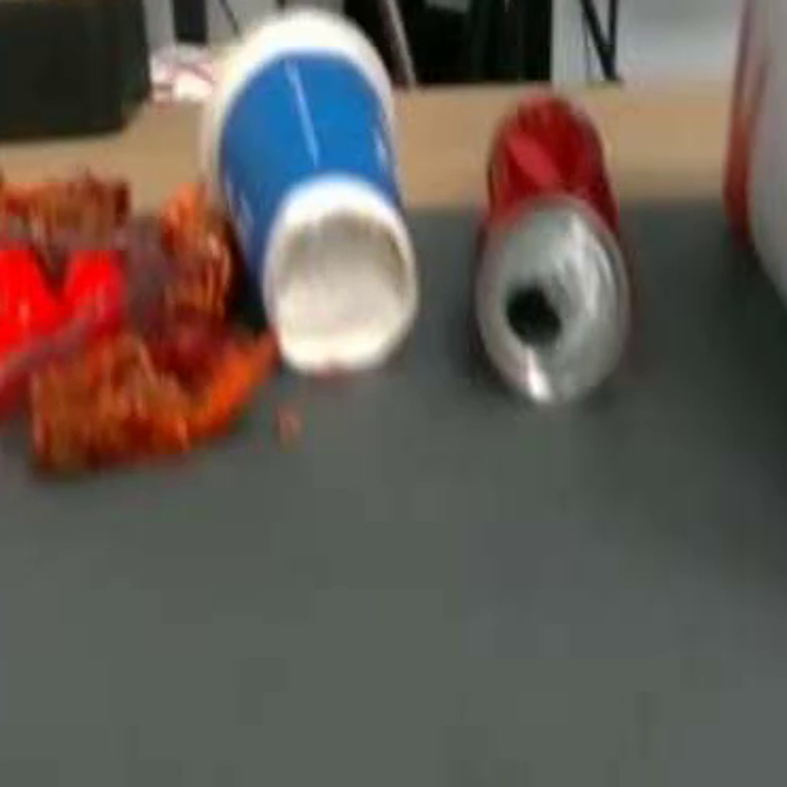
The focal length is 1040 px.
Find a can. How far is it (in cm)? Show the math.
Location: (550, 253)
Opposite edges: (480, 249), (622, 249)
Size in pixels = 622 - 480 = 142 px
Real size: about 4.9 cm
Depth = focal length * real size / size in pixels = 1040 * 4.9 / 142 = 35.9 cm
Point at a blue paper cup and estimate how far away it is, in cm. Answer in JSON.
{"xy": [295, 119], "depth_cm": 41.8}
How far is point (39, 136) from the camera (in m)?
0.722
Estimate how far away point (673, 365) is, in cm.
38.7
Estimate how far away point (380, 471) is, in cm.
34.1
